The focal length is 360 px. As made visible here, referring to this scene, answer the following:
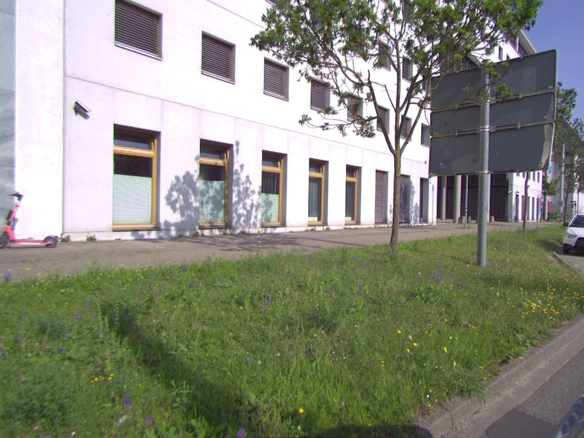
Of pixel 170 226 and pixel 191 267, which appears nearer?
pixel 191 267

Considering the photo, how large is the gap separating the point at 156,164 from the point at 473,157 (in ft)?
29.8

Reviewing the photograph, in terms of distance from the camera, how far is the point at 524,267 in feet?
24.7

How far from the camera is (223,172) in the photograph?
13.5 metres

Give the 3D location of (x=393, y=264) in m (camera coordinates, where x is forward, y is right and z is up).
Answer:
(7.27, 2.05, -0.89)

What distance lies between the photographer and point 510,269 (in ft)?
26.3

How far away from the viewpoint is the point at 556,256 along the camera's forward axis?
11560mm

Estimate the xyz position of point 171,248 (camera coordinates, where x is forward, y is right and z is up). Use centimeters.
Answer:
(888, -293, -67)

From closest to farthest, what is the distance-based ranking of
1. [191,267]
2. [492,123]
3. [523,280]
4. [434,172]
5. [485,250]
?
1. [191,267]
2. [523,280]
3. [492,123]
4. [434,172]
5. [485,250]

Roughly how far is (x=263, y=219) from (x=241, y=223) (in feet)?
4.62

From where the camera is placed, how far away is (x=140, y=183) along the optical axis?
11.2 metres

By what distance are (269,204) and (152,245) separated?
21.3 ft

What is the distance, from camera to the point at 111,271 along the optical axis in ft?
16.9

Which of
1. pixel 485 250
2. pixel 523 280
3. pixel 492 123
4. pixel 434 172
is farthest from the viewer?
pixel 485 250

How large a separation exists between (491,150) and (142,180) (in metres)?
9.97

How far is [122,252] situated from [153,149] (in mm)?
4464

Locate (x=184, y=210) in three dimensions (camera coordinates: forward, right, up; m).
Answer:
(11.85, -3.48, 0.27)

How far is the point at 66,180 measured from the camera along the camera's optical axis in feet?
31.2

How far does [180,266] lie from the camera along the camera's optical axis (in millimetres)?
5941

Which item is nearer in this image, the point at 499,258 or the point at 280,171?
the point at 499,258

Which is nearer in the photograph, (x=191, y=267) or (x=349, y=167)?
(x=191, y=267)

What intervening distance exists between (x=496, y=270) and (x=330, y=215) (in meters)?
9.99

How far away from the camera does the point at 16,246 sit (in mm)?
8251
